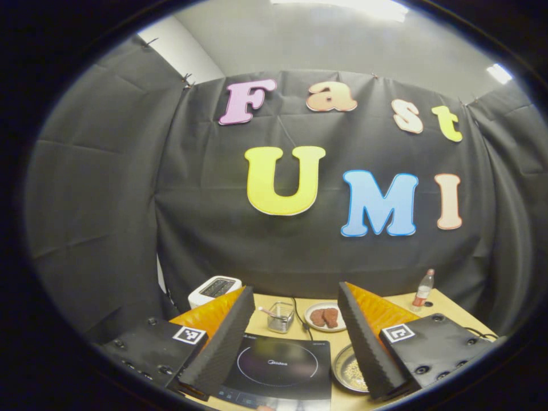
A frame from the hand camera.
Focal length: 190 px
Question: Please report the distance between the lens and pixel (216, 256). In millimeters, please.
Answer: 841 millimeters

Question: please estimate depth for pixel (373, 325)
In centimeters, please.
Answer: 7.1 centimeters

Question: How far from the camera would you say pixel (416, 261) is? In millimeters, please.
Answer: 655 millimeters

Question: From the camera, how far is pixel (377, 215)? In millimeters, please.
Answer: 701 millimeters

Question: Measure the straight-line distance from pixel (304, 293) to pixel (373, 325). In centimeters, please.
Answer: 82.3 centimeters

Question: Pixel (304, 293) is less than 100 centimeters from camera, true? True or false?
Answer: true

